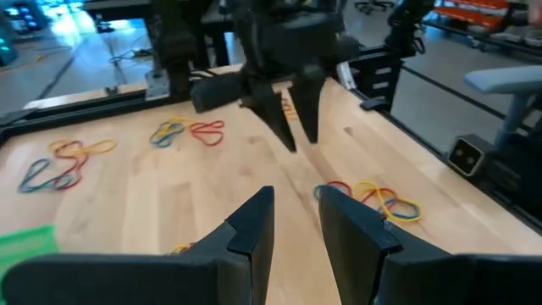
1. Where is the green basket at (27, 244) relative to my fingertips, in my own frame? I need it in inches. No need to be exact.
11 left / 5 down / 6 forward
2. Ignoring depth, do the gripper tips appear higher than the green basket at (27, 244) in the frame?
yes
